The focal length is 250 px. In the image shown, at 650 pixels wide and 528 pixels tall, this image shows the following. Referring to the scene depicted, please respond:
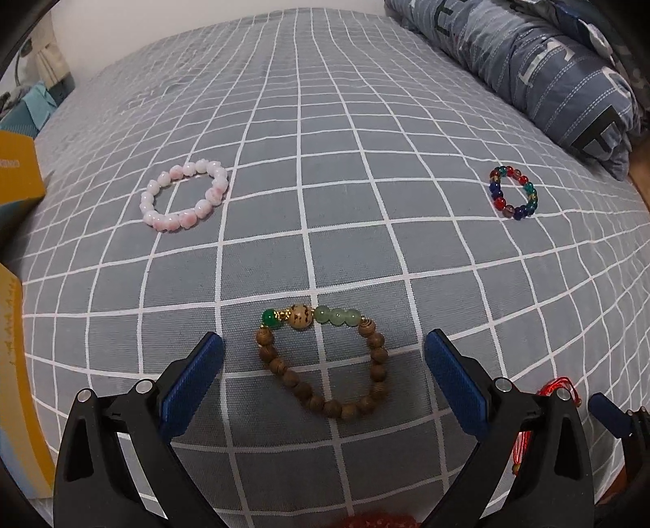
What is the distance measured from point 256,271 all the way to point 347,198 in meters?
0.074

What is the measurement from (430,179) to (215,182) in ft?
0.514

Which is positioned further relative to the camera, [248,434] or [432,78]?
[432,78]

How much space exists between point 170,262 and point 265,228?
6.2cm

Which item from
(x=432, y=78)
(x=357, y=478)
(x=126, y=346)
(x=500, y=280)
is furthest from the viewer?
(x=432, y=78)

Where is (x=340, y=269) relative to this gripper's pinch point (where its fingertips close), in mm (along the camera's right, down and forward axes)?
(9, -34, 0)

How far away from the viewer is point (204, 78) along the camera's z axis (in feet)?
1.047

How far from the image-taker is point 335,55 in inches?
14.51

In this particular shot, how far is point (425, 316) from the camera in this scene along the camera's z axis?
0.120m

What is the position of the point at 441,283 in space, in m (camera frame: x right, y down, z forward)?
(0.066, 0.009, 0.128)

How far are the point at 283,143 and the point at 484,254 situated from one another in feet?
0.570

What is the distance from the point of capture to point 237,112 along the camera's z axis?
227 mm

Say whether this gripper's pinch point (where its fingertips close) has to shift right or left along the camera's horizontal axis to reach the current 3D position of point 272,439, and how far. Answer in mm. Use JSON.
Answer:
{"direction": "left", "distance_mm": 22}

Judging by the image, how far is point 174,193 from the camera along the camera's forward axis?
160 millimetres

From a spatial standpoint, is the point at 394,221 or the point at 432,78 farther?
the point at 432,78

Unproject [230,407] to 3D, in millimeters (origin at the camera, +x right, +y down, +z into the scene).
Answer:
(-42, 64, 96)

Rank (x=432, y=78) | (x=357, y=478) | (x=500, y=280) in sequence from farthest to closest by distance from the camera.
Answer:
1. (x=432, y=78)
2. (x=500, y=280)
3. (x=357, y=478)

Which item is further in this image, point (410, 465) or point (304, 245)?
point (304, 245)

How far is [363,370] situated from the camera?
0.107 metres

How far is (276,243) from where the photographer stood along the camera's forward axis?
0.137 m

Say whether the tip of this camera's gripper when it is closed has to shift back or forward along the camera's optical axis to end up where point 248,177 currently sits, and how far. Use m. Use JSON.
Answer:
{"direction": "forward", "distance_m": 0.036}

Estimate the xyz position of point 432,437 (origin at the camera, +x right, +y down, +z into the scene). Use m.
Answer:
(0.052, 0.082, 0.091)

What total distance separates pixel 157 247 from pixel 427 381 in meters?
0.173

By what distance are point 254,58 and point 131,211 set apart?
44.7 cm

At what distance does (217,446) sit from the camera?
86 millimetres

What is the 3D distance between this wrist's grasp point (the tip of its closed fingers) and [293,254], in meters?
0.045

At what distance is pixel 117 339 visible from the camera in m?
0.104
